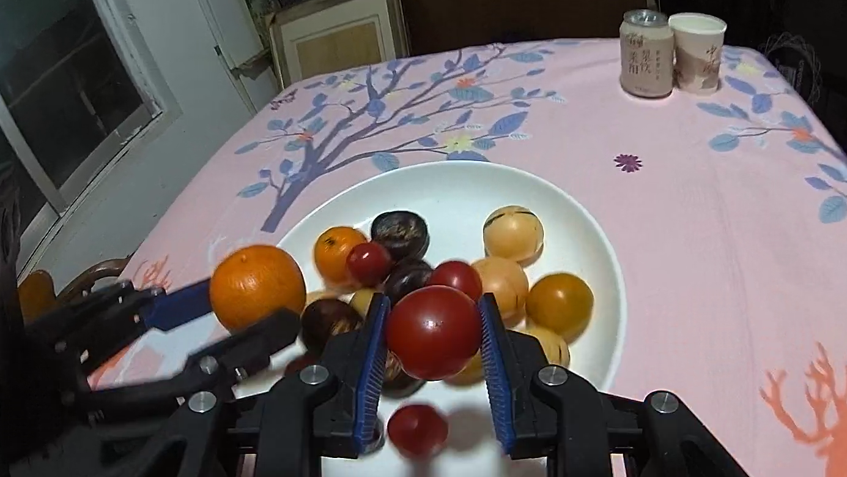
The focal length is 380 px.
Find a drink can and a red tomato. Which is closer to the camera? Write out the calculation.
Drink can: at (647, 62), depth ≈ 34.1 cm
Red tomato: at (432, 329), depth ≈ 10.4 cm
Comparison: 10.4 < 34.1
Answer: red tomato
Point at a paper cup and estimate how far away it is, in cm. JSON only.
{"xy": [696, 51], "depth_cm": 31.5}
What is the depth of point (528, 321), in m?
0.198
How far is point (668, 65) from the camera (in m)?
0.338
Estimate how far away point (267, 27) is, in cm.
142.0
